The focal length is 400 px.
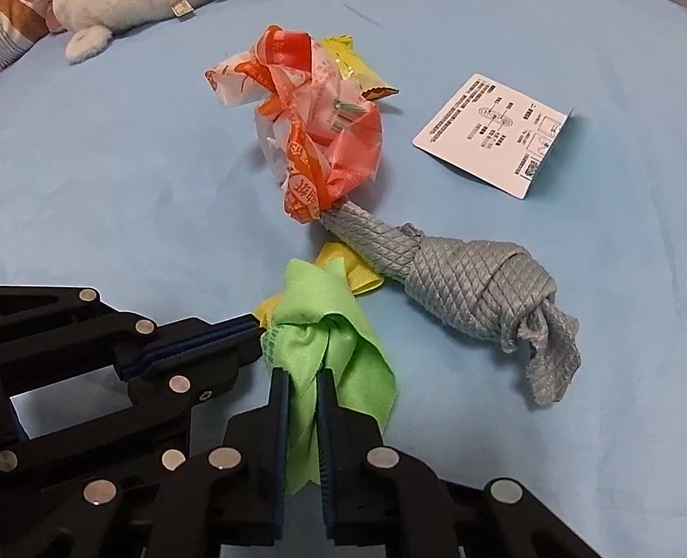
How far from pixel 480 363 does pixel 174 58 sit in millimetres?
350

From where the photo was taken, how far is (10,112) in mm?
354

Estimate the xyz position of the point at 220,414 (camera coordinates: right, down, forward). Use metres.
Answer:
(-0.049, 0.055, 0.150)

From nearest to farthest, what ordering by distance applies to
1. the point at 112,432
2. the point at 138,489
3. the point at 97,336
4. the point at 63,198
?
the point at 138,489, the point at 112,432, the point at 97,336, the point at 63,198

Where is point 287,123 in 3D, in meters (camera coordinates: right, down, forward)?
(-0.020, -0.060, 0.144)

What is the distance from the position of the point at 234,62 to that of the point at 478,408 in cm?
18.5

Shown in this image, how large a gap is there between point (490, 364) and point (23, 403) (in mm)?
231

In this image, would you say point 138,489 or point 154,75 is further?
point 154,75

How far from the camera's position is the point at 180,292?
0.18m

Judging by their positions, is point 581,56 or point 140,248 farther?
point 581,56

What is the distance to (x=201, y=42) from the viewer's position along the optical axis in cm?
31.3

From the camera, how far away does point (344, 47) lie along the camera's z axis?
0.23 metres

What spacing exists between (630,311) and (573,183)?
0.07 metres

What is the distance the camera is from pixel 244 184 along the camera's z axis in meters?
0.21

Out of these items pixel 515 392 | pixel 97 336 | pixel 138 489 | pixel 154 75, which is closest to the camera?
pixel 138 489

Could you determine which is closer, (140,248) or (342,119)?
(342,119)

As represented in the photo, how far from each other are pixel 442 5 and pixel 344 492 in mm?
377

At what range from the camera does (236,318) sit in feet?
0.51

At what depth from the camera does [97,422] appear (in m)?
0.09

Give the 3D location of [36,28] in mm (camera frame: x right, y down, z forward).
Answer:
(-625, -537, 527)

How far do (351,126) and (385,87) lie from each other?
0.07 metres

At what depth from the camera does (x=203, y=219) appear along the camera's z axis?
0.658 feet

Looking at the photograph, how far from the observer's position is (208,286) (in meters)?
0.18
